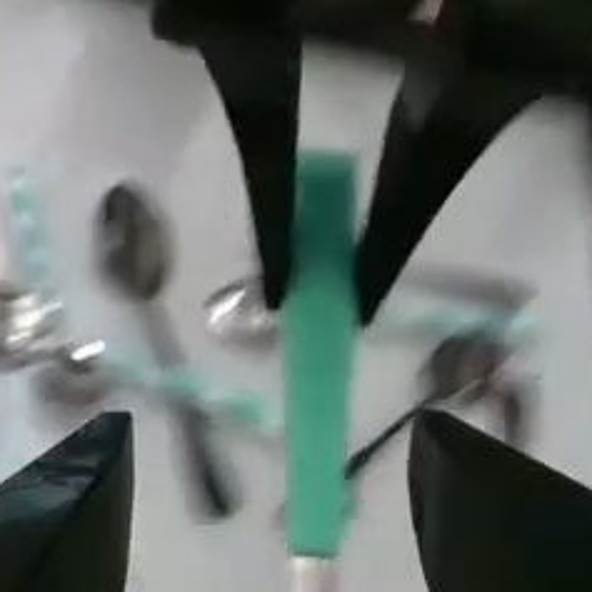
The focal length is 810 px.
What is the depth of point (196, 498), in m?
0.41
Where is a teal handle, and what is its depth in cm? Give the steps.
Position in the image: (320, 298)
Edges: (286, 354), (350, 354)
Size in the image = 350 - 286 = 64 px
True size ≈ 1.5 cm
Distance from the camera = focal length · true size / size in the image = 810 · 1.5 / 64 = 19.0 cm
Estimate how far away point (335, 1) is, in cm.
62.6
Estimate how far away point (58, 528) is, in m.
0.07
